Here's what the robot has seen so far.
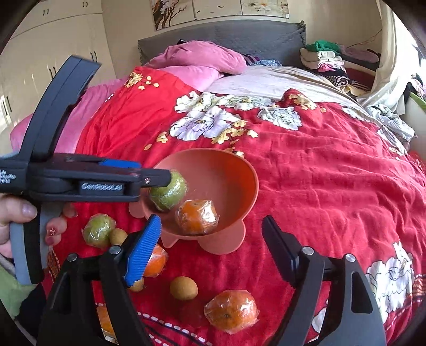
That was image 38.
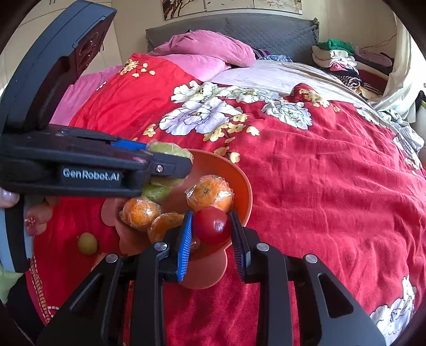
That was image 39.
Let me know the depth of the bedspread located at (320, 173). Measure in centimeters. 16.6
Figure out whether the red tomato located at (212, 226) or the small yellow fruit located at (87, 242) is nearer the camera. red tomato
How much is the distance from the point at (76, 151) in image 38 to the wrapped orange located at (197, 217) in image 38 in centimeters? 34.9
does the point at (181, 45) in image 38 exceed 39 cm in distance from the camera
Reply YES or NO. YES
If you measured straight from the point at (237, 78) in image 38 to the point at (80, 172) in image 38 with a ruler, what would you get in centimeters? 92.6
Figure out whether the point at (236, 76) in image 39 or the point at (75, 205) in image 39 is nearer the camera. point at (75, 205) in image 39
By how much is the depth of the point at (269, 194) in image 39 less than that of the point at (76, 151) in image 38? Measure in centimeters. 13.0
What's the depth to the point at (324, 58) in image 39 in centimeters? 94.4
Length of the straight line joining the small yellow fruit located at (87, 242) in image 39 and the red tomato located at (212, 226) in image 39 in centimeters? 14.3
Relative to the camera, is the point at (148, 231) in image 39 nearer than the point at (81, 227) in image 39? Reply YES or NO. YES
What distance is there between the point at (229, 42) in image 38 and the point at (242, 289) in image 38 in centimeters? 208.4
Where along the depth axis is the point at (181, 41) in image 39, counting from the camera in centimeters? 60.8
